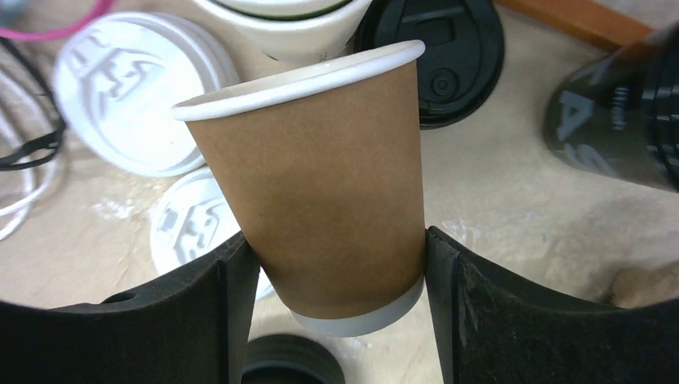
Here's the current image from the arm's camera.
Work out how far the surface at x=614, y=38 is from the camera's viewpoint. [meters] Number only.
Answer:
0.195
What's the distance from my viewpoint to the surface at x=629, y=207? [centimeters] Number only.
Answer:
23.8
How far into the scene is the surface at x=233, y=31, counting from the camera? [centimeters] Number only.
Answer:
20.7
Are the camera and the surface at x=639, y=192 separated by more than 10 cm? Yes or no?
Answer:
Yes.
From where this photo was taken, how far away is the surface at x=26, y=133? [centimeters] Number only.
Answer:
20.9
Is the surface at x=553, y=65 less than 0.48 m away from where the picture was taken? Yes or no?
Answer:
Yes.
